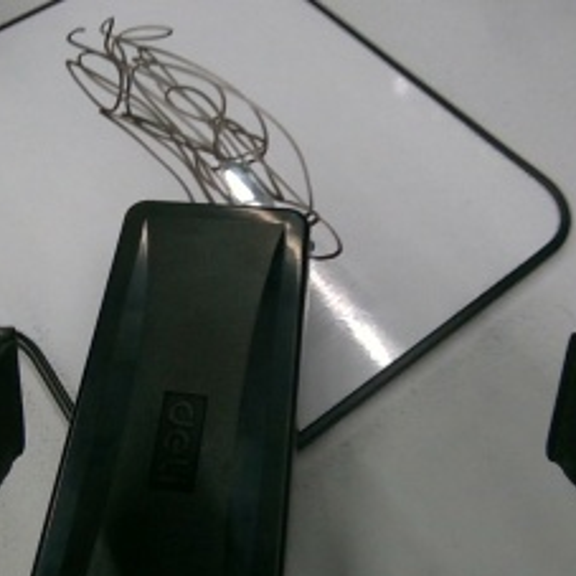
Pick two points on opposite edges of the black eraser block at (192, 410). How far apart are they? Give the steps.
Physical span ≈ 4.7 cm
Edges: (79, 400), (292, 420)
Span in pixels = sqrt((292 - 79)^2 + (420 - 400)^2) = 214 px
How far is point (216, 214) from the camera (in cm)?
14.2
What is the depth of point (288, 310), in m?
0.128
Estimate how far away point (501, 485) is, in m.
0.138
